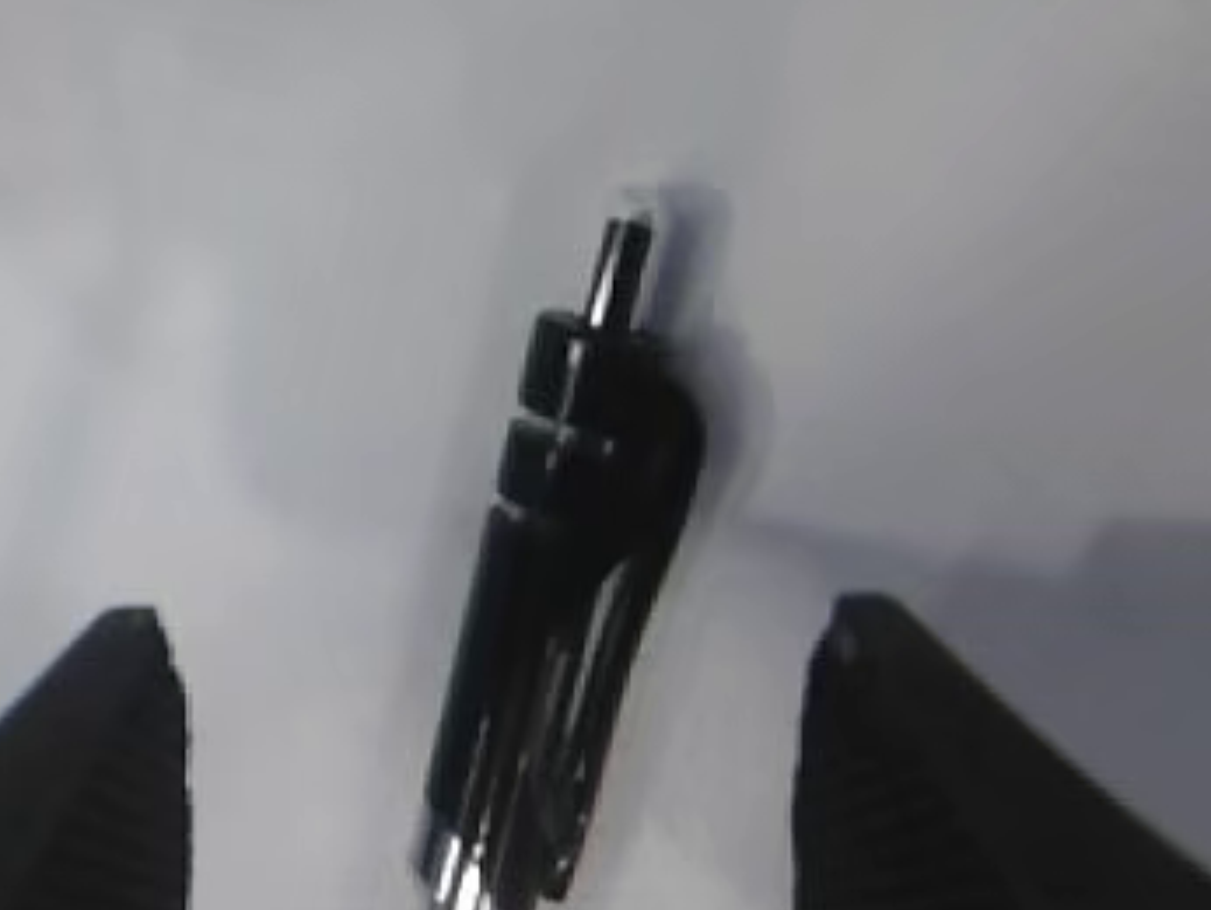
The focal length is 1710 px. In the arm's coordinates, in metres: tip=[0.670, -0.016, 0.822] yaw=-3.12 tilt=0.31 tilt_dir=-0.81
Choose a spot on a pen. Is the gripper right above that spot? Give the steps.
Pen: at (603, 442)
Spot straight below the gripper: (525, 557)
Error right in the image ~ 0.006 m
Error up in the image ~ 0.010 m
Image right, in the arm's axes = (cos(yaw), sin(yaw)) = (cos(-3.12), sin(-3.12)) = (-1.000, -0.022)
Image up, in the arm's axes = (-sin(yaw), cos(yaw)) = (0.022, -1.000)
Move = error right * image right + error up * image up = 0.006 * (-1.000, -0.022) + 0.010 * (0.022, -1.000) = (-0.006, -0.010) m
New position = tip + move = (0.670, -0.016) + (-0.006, -0.010) = (0.664, -0.026) m
Length of the move = sqrt((-0.006)**2 + (-0.010)**2) = 0.012 m
Lined up (within 0.02 m)? 0.012 < 0.02, so yes
